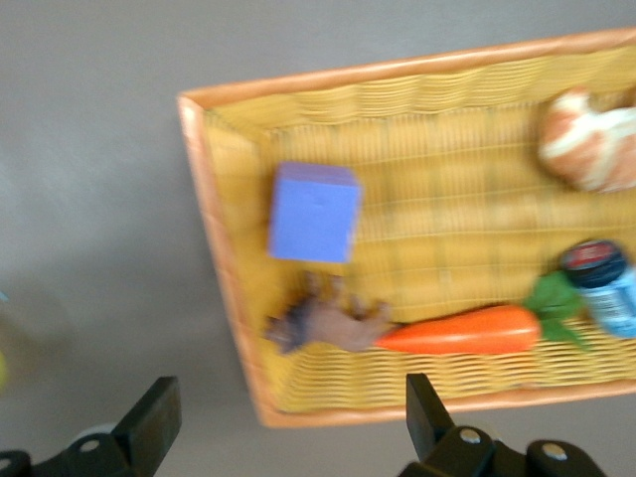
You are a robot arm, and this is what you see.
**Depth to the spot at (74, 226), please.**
That's 359 millimetres.

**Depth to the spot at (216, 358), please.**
That's 393 millimetres.

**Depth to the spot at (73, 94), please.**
That's 326 millimetres.

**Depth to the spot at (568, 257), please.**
That's 344 millimetres.

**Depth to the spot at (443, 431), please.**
That's 112 millimetres.

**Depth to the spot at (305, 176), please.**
That's 285 millimetres.

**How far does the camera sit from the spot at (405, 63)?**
I'd say 247 millimetres.

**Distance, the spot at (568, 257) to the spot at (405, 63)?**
Roughly 235 millimetres in a straight line.

